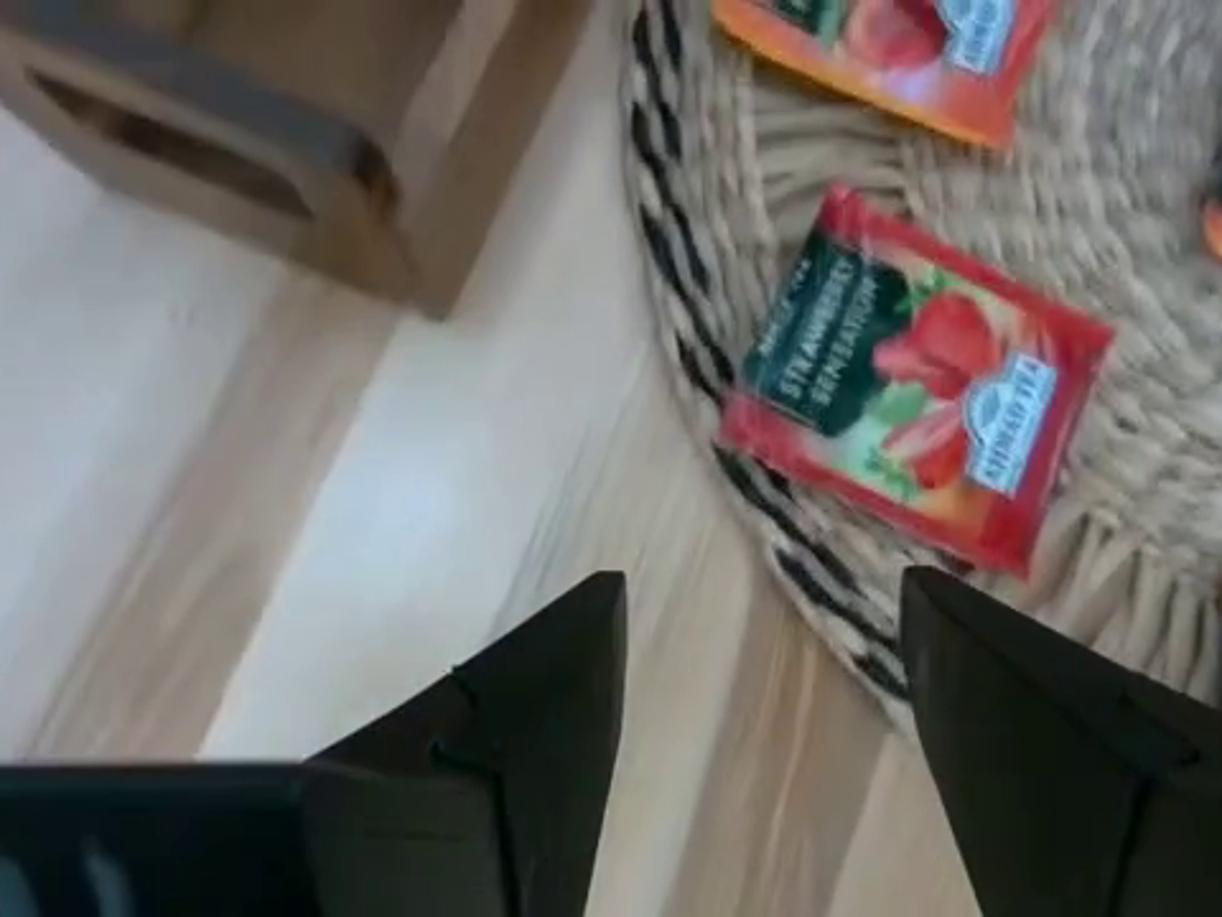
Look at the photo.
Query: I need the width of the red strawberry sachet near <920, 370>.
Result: 74 millimetres.
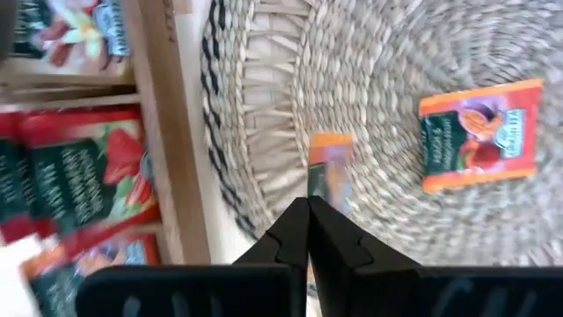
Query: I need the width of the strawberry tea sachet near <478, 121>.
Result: 74 millimetres.
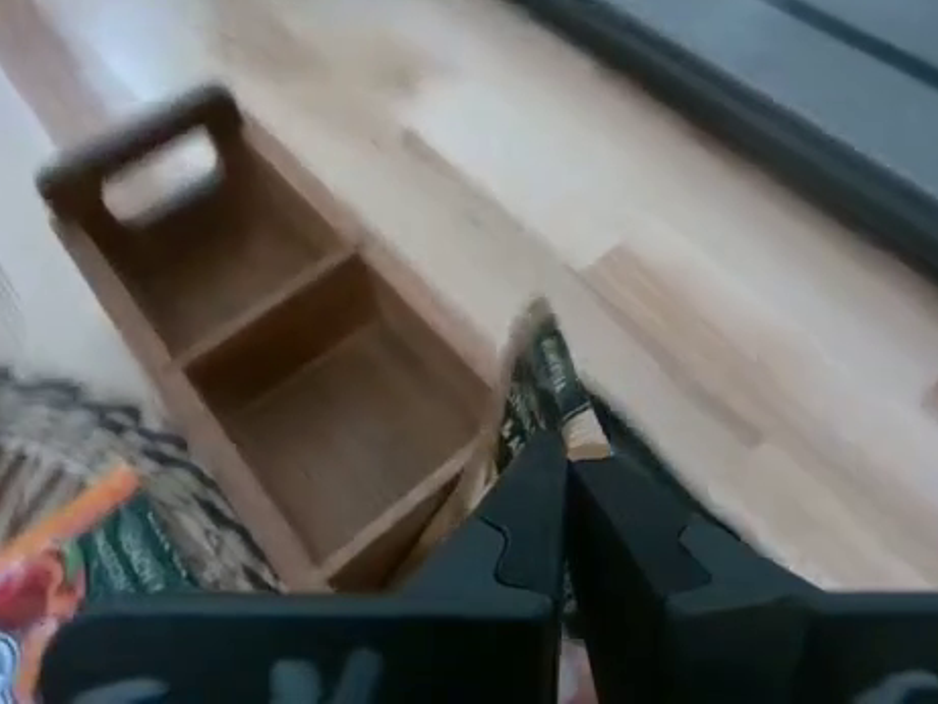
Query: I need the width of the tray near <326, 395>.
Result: 78 millimetres.
